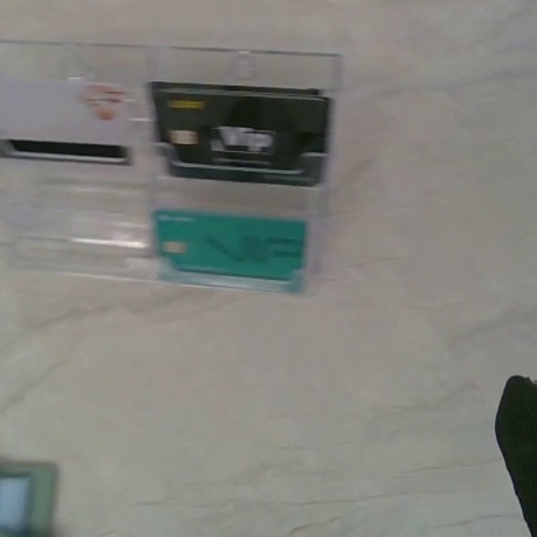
**How far ahead along the tool axis is the teal credit card from the TCP, in m?**
around 0.197 metres

**is the gripper right of the teal credit card**
yes

